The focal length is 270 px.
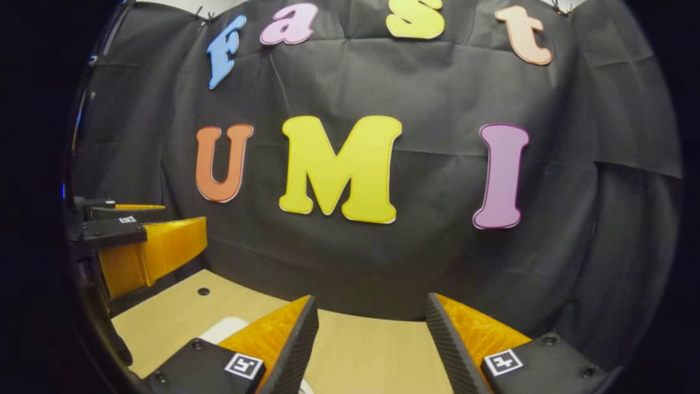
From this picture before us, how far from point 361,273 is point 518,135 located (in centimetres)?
62.8

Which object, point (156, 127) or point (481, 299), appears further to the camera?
point (156, 127)

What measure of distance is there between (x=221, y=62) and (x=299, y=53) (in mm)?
412

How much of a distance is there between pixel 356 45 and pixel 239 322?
3.314 ft

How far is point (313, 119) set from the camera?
2.415ft

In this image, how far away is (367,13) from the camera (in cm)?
65.8

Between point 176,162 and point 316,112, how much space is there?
71.8 centimetres

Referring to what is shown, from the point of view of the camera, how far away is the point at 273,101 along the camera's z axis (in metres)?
0.795

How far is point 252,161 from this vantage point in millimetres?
838

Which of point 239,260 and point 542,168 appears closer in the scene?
point 542,168

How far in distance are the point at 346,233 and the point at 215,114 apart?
71.5cm

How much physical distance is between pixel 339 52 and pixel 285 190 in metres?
0.509

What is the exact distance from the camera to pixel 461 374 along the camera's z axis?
0.239 ft

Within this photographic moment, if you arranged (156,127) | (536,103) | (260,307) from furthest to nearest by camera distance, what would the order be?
(156,127)
(260,307)
(536,103)

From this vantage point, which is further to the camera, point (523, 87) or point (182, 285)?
point (182, 285)

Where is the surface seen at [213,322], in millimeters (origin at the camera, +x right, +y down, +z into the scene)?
(-435, 437, 665)

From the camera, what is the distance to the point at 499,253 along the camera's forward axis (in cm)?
66.0

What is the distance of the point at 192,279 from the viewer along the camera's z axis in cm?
93.3

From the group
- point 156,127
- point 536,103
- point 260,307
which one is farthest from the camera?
point 156,127

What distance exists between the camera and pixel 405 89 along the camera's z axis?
0.660 metres

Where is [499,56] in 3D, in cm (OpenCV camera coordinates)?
(43.0, -48.2, 59.7)

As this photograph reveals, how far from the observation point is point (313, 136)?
0.737 m

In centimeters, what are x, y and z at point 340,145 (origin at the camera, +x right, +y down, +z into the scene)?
(-2.6, -16.1, 71.3)
